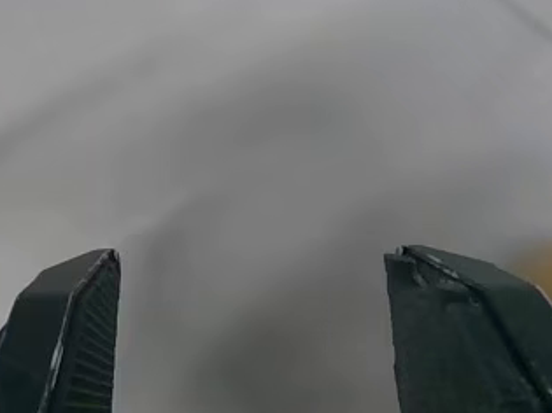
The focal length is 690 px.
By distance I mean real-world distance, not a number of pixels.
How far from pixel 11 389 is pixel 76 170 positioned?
8.0 cm

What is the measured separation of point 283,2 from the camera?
0.17 metres

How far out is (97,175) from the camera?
0.14 meters

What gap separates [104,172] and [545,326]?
0.302 ft

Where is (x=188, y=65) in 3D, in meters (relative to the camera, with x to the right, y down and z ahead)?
(-0.020, -0.032, 0.154)

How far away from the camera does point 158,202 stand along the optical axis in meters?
0.14

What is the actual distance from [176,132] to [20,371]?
0.282ft

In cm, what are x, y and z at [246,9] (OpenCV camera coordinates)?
(-0.7, -4.7, 16.4)

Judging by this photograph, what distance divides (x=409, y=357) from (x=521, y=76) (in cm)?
9.9

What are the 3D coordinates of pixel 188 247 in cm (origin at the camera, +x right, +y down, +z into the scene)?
(-1.7, 0.8, 12.9)

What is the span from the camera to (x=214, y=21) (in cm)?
16.1

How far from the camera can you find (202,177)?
0.457ft

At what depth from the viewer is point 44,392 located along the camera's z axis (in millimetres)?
63

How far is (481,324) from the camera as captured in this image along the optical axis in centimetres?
7.4

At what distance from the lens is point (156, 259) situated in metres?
0.13

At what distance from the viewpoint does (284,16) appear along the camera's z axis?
0.539 feet

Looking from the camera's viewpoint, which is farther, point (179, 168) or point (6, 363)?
point (179, 168)

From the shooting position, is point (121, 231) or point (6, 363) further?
point (121, 231)

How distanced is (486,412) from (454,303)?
0.045 feet

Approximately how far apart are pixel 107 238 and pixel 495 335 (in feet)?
0.26

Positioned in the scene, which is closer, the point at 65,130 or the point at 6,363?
the point at 6,363
